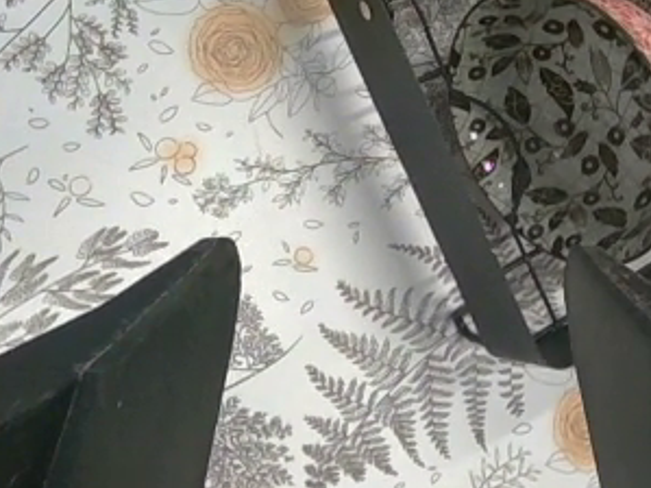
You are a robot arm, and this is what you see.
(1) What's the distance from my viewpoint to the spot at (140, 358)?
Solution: 0.103 m
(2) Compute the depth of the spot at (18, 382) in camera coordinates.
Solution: 0.090 m
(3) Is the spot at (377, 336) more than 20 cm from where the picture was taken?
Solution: yes
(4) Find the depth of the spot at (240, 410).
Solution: 0.362 m
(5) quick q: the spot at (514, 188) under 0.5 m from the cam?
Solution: yes
